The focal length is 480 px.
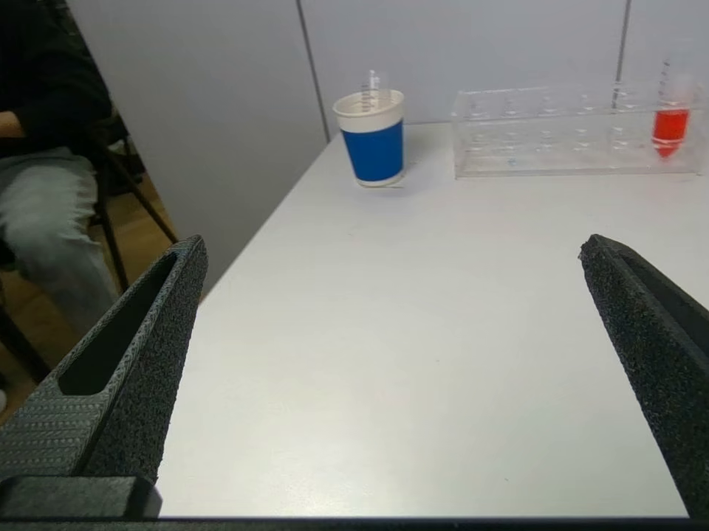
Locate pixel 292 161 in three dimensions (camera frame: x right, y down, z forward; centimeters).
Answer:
(-10.9, -18.6, 84.6)

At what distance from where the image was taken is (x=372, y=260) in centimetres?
44.1

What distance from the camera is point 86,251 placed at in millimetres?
1168

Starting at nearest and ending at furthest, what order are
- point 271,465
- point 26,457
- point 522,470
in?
point 26,457 < point 522,470 < point 271,465

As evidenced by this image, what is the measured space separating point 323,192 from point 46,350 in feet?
4.899

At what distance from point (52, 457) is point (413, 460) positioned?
24.2 cm

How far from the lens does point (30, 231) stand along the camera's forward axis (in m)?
1.099

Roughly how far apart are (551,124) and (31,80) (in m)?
1.306

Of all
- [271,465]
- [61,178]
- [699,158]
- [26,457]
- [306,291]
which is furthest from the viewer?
[61,178]

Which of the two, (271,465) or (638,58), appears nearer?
(271,465)

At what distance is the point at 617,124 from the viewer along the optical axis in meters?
0.506

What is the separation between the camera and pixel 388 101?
1.791 feet

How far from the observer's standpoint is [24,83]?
1218 mm

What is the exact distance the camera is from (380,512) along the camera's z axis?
25.9 cm

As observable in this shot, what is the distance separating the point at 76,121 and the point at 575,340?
1367 millimetres

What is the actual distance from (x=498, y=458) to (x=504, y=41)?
52.8 cm

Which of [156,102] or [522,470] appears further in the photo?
[156,102]

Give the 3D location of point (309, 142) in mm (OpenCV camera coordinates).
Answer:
(-77, -208, 806)

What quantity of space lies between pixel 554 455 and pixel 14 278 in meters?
2.334

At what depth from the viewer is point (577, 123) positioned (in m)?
0.524

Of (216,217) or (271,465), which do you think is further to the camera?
(216,217)

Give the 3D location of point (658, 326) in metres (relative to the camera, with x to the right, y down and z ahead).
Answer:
(0.059, 0.012, 0.091)

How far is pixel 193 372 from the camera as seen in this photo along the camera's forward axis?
1.213 feet
